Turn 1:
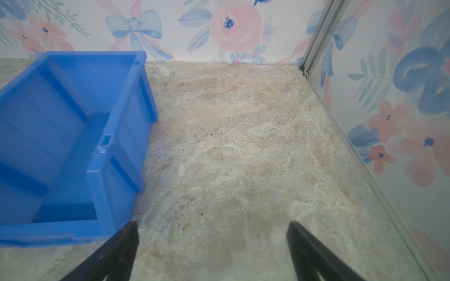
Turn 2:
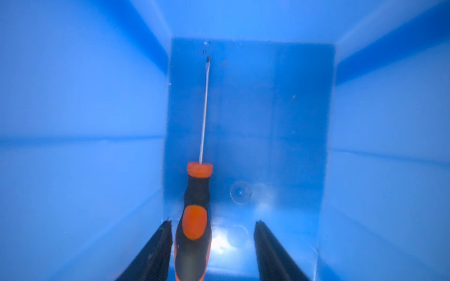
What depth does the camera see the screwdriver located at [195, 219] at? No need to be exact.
0.11 metres

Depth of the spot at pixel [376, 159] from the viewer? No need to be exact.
0.08 metres

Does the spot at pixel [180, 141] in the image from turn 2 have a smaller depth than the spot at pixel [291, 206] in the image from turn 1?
yes

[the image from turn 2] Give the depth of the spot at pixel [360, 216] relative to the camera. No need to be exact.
0.09 metres

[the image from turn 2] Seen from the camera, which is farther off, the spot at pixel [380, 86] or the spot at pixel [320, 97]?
the spot at pixel [320, 97]

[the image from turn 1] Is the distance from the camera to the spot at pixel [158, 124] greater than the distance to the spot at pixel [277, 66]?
no

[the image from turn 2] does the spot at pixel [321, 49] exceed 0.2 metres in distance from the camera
no

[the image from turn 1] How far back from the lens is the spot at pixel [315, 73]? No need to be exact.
0.46 metres

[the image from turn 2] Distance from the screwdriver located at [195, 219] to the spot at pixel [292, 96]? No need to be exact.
0.11 metres

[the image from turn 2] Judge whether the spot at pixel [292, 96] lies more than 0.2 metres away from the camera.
no

